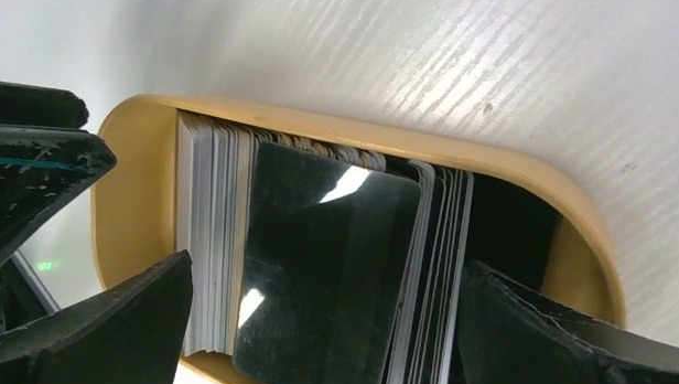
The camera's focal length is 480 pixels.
From this vantage point, how far off is the credit cards near <326, 283>? Tell me briefly.
It's about 14.6 centimeters away.
Nearer to camera: the spot at pixel <538, 114>, or the spot at pixel <81, 64>? Tell me briefly.
The spot at pixel <538, 114> is nearer.
Find the distance between the spot at pixel <105, 180> and the camera. Tell me briefly.
Its depth is about 19.1 centimeters.
What's the distance between the spot at pixel <265, 266> and the credit cards near <326, 283>? Tell me briefly.
~2.3 centimeters
Estimate the distance between the camera and the spot at pixel <9, 351>. Tell me briefly.
I'd say 7.0 centimeters.
Depth to the spot at pixel <265, 266>, please. Tell me briefly.
Roughly 15.6 centimeters from the viewpoint.
